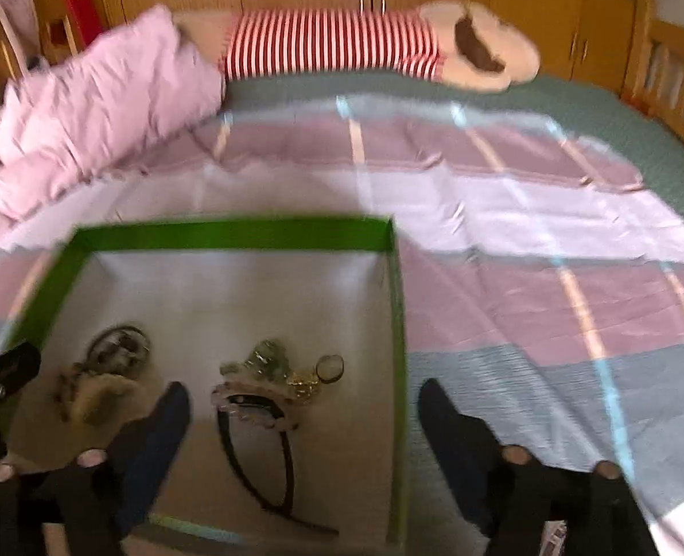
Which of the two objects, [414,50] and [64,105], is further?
[414,50]

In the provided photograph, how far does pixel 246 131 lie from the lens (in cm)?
51.3

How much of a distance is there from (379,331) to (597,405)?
194 mm

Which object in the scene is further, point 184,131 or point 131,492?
point 184,131

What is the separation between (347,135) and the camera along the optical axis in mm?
492

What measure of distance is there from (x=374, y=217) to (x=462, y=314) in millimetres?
105

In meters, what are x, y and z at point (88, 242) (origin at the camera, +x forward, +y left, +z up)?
(0.262, 0.229, 0.035)

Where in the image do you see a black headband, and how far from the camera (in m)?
(254,452), 0.202 m

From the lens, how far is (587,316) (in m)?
0.271

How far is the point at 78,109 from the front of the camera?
394 mm

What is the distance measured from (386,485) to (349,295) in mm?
151

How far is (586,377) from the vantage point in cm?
23.1

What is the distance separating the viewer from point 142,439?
7.1 centimetres

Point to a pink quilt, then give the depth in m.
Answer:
[82, 108], 0.397 m

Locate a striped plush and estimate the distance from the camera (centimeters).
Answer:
(334, 45), 71.7 centimeters

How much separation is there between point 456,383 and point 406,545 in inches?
4.61

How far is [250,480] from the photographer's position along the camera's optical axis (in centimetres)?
18.9

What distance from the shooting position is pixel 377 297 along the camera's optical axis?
0.934 ft

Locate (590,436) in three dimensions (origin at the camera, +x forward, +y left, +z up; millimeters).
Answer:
(196, -190, -113)

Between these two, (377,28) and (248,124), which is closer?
(248,124)
